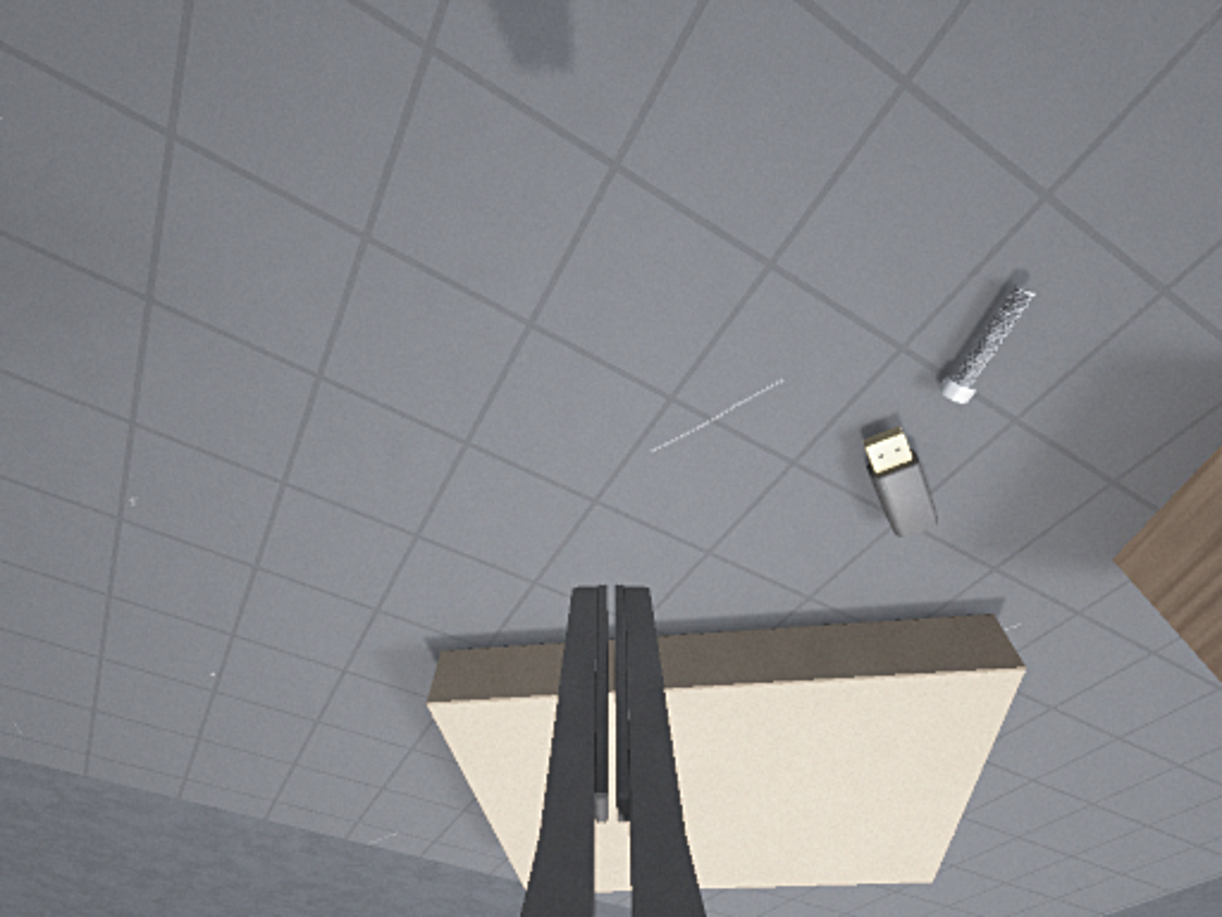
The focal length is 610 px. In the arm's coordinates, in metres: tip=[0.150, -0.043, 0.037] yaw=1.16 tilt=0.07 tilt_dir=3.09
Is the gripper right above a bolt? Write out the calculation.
Bolt: at (984, 347)
Where the gripper would land: (617, 316)
Offset right in the picture ≈ 0.108 m
Offset up in the picture ≈ -0.007 m
Picture right, in the arm's axes = (cos(yaw), sin(yaw)) = (cos(1.16), sin(1.16)) = (0.399, 0.917)
Picture up, in the arm's axes = (-sin(yaw), cos(yaw)) = (-0.917, 0.399)
Move = offset right * picture right + offset up * picture up = 0.108 * (0.399, 0.917) + (-0.007) * (-0.917, 0.399) = (0.050, 0.096) m
New position = tip + move = (0.150, -0.043) + (0.050, 0.096) = (0.200, 0.053) m
Distance to move = sqrt(0.050^2 + 0.096^2) = 0.108 m
Lined up (within 0.02 m)? 0.108 >= 0.02, so no
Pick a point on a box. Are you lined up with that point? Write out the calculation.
Box: at (762, 746)
Where the gripper would land: (617, 316)
Offset right in the picture ≈ 0.065 m
Offset up in the picture ≈ -0.188 m
Picture right, in the arm's axes = (cos(yaw), sin(yaw)) = (cos(1.16), sin(1.16)) = (0.399, 0.917)
Picture up, in the arm's axes = (-sin(yaw), cos(yaw)) = (-0.917, 0.399)
Move = offset right * picture right + offset up * picture up = 0.065 * (0.399, 0.917) + (-0.188) * (-0.917, 0.399) = (0.198, -0.015) m
New position = tip + move = (0.150, -0.043) + (0.198, -0.015) = (0.348, -0.058) m
Distance to move = sqrt(0.198^2 + (-0.015)^2) = 0.199 m
Lined up (within 0.02 m)? 0.199 >= 0.02, so no
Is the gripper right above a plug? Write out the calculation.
Plug: at (900, 483)
Where the gripper would land: (617, 316)
Offset right in the picture ≈ 0.095 m
Offset up in the picture ≈ -0.053 m
Picture right, in the arm's axes = (cos(yaw), sin(yaw)) = (cos(1.16), sin(1.16)) = (0.399, 0.917)
Picture up, in the arm's axes = (-sin(yaw), cos(yaw)) = (-0.917, 0.399)
Move = offset right * picture right + offset up * picture up = 0.095 * (0.399, 0.917) + (-0.053) * (-0.917, 0.399) = (0.087, 0.066) m
New position = tip + move = (0.150, -0.043) + (0.087, 0.066) = (0.237, 0.023) m
Distance to move = sqrt(0.087^2 + 0.066^2) = 0.109 m
Lined up (within 0.02 m)? 0.109 >= 0.02, so no
